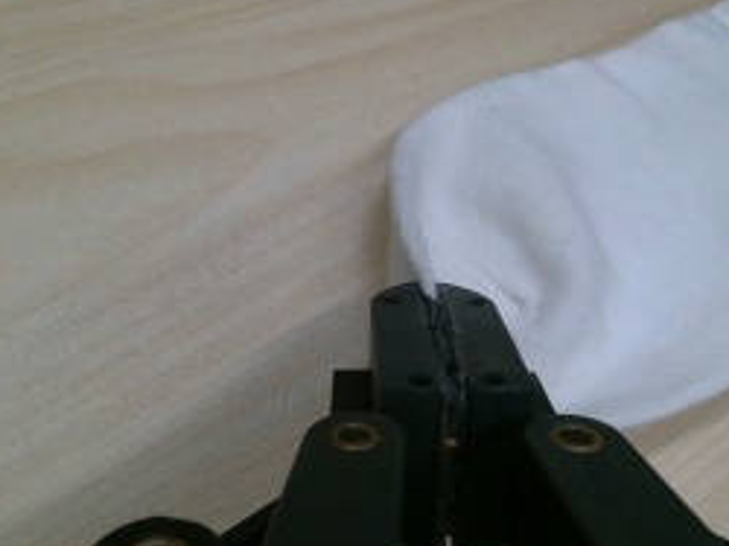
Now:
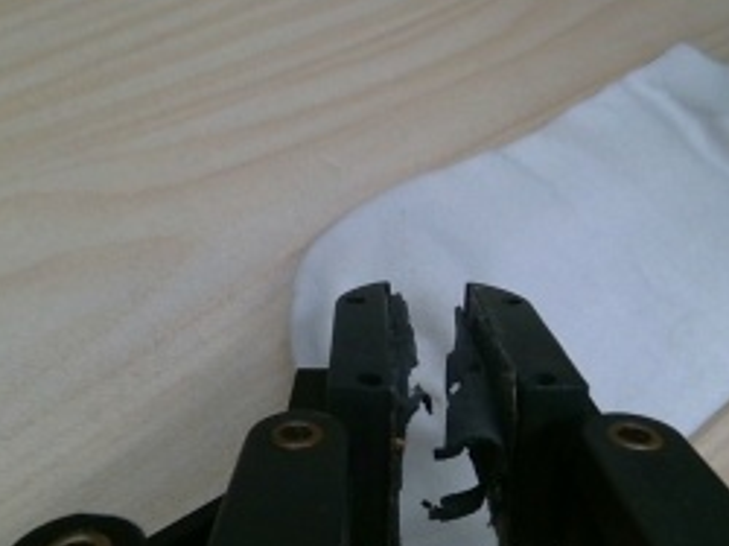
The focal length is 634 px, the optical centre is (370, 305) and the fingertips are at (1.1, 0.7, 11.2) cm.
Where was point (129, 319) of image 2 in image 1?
[205, 213]
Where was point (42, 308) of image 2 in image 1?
[114, 195]
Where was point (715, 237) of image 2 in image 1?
out of view
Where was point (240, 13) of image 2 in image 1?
out of view
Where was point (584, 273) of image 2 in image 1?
[674, 188]
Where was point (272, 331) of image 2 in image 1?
[354, 234]
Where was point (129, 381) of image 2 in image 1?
[206, 274]
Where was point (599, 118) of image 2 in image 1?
[691, 36]
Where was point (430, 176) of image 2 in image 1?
[519, 77]
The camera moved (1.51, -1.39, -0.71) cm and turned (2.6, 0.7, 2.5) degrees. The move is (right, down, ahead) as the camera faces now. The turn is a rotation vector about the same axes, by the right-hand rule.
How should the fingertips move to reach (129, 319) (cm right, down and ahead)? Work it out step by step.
Match in image 1: (205, 213)
Lens distortion: small
With the camera's turn undone = (205, 213) rotated by (-2.6, -0.7, -2.5) degrees = (194, 249)
Shift in y = 249 - 319 = -70 px
Pixels from centre = 249 - 305 = -56 px
Depth = (focal length * move down - pixels from centre * move ahead) / shift = (634 * (-1.39) - (-56) * (-0.71)) / (-70) = (-881.26 - 39.76) / (-70) = -921.02 / (-70) = 13.2 cm
Right of the camera = (x - centre x) * depth / focal length = (129 - 370) * 13.2 / 634 = -5.0 cm
Down from the camera = (y - centre y) * depth / focal length = (319 - 305) * 13.2 / 634 = 0.3 cm
From the fingertips = (right, down, depth) - fingertips = (-5.0, 0.3, 13.2) - (1.1, 0.7, 11.2) = (-6.1, -0.4, 2.0) cm
Between the fingers? no
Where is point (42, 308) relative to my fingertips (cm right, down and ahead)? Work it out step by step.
Match in image 1: (114, 195)
Lens distortion: small
With the camera's turn undone = (114, 195) rotated by (-2.6, -0.7, -2.5) degrees = (103, 235)
Shift in y = 235 - 308 = -73 px
Pixels from centre = 235 - 305 = -70 px
Depth = (focal length * move down - pixels from centre * move ahead) / shift = (634 * (-1.39) - (-70) * (-0.71)) / (-73) = (-881.26 - 49.7) / (-73) = -930.96 / (-73) = 12.8 cm
Right of the camera = (x - centre x) * depth / focal length = (42 - 370) * 12.8 / 634 = -6.6 cm
Down from the camera = (y - centre y) * depth / focal length = (308 - 305) * 12.8 / 634 = 0.1 cm
From the fingertips = (right, down, depth) - fingertips = (-6.6, 0.1, 12.8) - (1.1, 0.7, 11.2) = (-7.7, -0.6, 1.6) cm
Between the fingers? no
